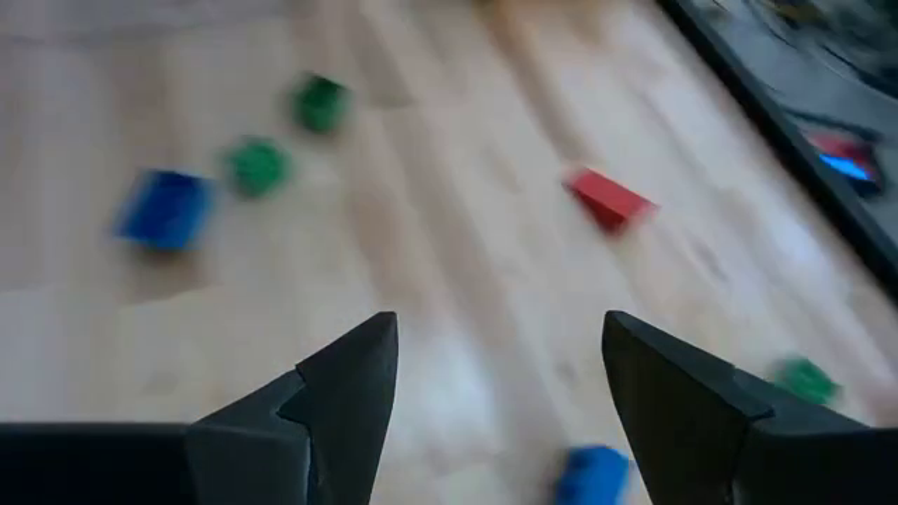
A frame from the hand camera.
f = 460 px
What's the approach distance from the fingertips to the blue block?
8.5 centimeters.
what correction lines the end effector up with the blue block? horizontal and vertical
Approximately 6.0 centimeters right and 13.4 centimeters down.
